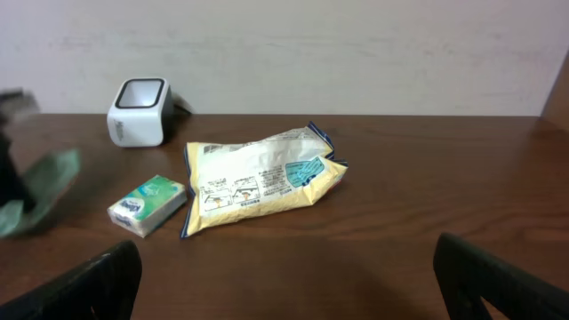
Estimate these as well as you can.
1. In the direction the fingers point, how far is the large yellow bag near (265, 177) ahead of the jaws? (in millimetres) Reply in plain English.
The approach-axis offset between the TCP and the large yellow bag near (265, 177) is 221 millimetres.
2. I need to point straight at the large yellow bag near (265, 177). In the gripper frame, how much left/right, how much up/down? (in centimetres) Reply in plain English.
In the end effector's frame, pointing the fingers straight at the large yellow bag near (265, 177) calls for a shift of 2.0 centimetres left and 8.6 centimetres down.
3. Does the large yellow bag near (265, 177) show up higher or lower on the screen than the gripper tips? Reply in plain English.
In the image, the large yellow bag near (265, 177) appears higher than the gripper tips.
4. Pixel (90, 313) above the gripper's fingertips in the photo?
No.
